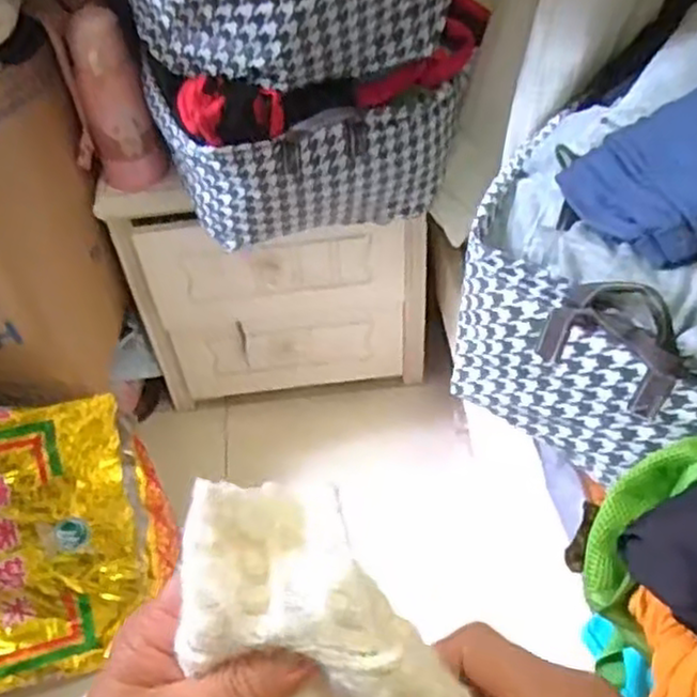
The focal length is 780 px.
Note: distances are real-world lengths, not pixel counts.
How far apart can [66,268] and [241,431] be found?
44.8cm

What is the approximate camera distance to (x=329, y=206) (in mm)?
949

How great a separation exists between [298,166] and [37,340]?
1.417 feet

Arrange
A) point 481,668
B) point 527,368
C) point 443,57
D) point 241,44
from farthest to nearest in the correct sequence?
point 443,57
point 241,44
point 527,368
point 481,668

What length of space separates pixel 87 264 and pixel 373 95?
0.47 m

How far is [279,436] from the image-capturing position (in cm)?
134.3

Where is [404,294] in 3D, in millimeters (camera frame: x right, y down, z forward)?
(85, -82, 1201)

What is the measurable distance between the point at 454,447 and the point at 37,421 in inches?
24.47

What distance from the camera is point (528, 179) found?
69.4 centimetres

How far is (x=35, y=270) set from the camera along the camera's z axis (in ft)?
3.30

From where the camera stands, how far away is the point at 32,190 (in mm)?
974

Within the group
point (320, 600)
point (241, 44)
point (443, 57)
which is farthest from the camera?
point (443, 57)

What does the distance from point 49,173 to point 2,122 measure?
0.09 meters

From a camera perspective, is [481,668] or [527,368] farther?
[527,368]

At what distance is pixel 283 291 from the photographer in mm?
1140

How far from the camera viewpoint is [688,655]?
1.636 feet

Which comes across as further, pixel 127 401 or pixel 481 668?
pixel 127 401

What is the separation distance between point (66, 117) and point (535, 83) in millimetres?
569

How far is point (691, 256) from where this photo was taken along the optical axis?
552 millimetres

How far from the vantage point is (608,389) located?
0.61m

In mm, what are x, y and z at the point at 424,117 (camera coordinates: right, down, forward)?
(88, -266, 913)

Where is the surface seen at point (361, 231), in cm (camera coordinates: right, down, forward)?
(1.8, -15.9, 107.5)

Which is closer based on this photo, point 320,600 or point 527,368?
point 320,600
